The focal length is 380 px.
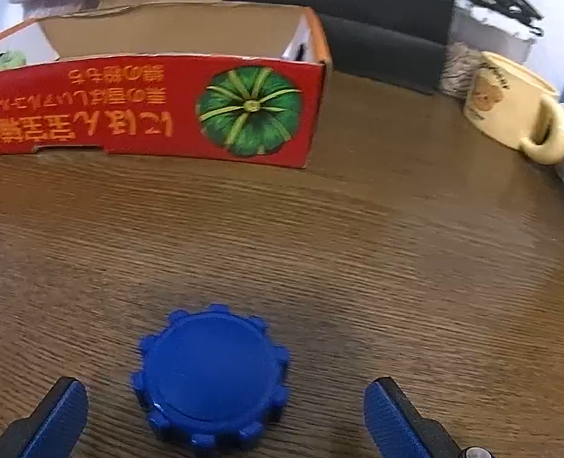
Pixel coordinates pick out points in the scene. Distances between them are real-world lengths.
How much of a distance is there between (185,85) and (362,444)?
0.620 feet

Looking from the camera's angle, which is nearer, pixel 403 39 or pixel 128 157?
pixel 128 157

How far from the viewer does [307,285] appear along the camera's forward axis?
0.163m

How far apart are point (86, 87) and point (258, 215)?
12.6 centimetres

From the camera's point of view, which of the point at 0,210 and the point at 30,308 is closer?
the point at 30,308

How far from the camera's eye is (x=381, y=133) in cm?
28.8

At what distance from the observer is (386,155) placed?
260mm

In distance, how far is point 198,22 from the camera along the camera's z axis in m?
0.354

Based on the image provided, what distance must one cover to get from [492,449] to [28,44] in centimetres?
51.7

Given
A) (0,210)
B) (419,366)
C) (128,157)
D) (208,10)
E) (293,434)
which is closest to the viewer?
(293,434)

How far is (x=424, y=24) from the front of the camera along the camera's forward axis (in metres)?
0.342

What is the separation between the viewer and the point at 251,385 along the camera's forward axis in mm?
108

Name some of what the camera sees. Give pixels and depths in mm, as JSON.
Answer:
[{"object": "blue cap", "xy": [211, 385], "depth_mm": 106}]

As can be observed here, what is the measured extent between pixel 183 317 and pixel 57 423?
0.190ft

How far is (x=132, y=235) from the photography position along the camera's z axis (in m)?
0.172

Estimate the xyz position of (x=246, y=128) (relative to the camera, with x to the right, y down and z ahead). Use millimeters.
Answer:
(-19, -58, 209)

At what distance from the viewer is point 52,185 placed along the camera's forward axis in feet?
0.643

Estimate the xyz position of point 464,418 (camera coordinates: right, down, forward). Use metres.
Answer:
(0.076, 0.072, 0.124)
